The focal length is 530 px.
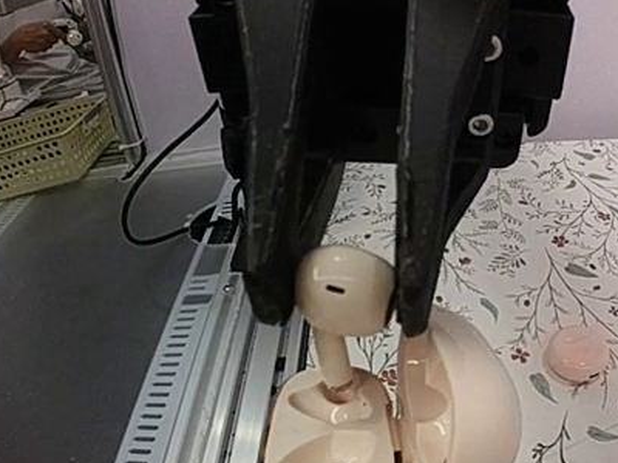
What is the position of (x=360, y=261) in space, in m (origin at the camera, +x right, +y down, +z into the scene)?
(0.008, 0.005, 0.082)

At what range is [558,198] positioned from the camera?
0.554m

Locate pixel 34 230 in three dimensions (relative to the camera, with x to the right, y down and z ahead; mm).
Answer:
(-382, -1, 667)

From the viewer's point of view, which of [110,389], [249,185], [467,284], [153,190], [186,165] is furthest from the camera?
[186,165]

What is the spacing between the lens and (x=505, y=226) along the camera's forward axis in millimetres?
523

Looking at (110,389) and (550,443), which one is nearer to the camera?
(550,443)

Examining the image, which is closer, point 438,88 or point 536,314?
point 438,88

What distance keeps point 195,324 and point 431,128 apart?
41.5cm

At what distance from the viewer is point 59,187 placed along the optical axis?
772 millimetres

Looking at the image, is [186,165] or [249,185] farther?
[186,165]

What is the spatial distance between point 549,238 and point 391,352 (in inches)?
8.55

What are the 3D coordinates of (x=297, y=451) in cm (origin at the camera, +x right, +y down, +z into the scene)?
(-0.2, 3.4, 7.6)

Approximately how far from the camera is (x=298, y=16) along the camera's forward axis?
0.308 ft

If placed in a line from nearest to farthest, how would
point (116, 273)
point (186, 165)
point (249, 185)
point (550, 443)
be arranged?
point (249, 185), point (550, 443), point (116, 273), point (186, 165)

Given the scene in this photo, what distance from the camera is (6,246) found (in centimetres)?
64.3

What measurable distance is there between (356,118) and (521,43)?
0.157 feet

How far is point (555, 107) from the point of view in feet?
2.314

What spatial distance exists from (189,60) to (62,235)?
29.9 cm

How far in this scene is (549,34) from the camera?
0.119m

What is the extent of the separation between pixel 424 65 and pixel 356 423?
0.200ft

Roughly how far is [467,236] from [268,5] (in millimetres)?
456

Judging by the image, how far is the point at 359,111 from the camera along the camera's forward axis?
0.129 metres

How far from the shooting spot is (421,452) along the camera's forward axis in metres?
0.071
